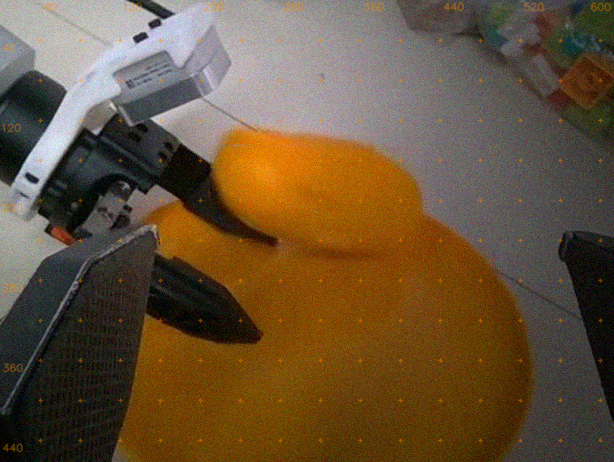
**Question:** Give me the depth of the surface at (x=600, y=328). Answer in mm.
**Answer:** 93 mm

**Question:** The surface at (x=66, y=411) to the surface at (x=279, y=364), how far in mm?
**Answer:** 194 mm

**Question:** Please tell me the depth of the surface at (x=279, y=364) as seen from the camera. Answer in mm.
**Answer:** 255 mm

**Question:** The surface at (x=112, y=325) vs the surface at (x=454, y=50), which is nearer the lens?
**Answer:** the surface at (x=112, y=325)

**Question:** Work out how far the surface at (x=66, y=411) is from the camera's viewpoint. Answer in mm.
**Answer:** 65 mm

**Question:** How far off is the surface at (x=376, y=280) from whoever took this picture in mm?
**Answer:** 296 mm

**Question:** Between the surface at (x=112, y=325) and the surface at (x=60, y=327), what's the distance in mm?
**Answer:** 16 mm

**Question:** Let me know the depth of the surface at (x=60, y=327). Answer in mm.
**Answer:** 64 mm

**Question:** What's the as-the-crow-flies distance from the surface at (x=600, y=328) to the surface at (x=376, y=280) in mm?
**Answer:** 203 mm

